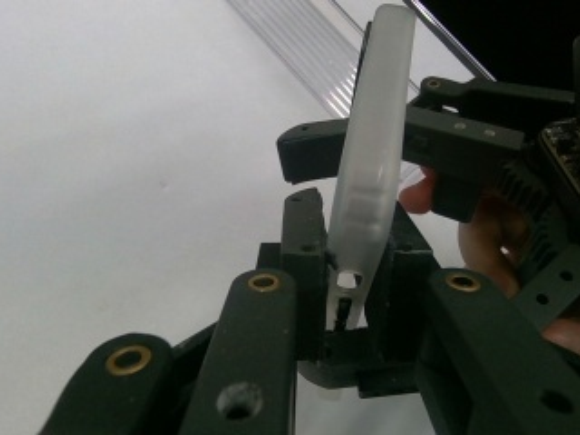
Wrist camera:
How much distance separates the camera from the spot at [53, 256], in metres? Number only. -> 0.204
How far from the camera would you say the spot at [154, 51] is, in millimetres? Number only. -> 291
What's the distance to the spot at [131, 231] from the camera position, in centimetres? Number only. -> 22.6
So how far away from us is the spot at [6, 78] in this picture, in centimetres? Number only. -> 23.8
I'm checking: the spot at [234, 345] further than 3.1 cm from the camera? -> Yes
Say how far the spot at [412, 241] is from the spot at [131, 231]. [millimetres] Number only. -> 185
